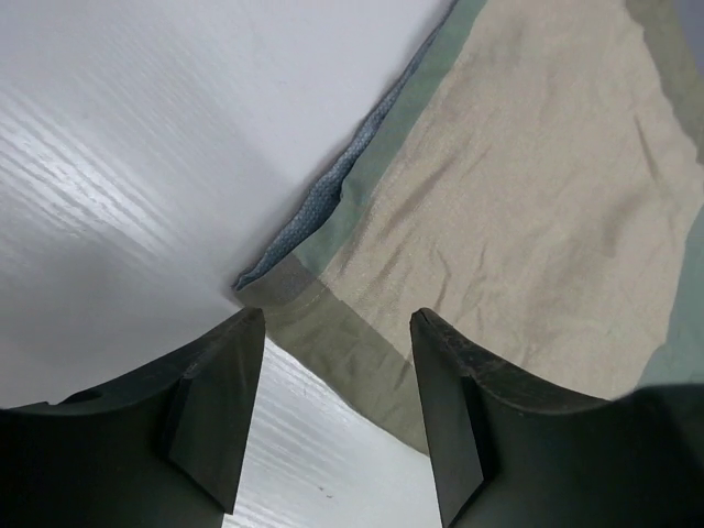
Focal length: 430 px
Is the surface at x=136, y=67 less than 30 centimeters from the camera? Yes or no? yes
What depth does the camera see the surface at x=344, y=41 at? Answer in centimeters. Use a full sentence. The camera is separated from the surface at x=344, y=41 by 20.6 centimeters.
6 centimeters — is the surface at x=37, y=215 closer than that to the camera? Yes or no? no
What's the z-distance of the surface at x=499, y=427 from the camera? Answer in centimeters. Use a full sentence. The surface at x=499, y=427 lies at roughly 6.3 centimeters from the camera.
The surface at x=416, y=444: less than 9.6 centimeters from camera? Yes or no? no
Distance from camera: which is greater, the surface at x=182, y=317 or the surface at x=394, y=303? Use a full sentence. Looking at the surface at x=182, y=317 and the surface at x=394, y=303, the one further back is the surface at x=394, y=303.
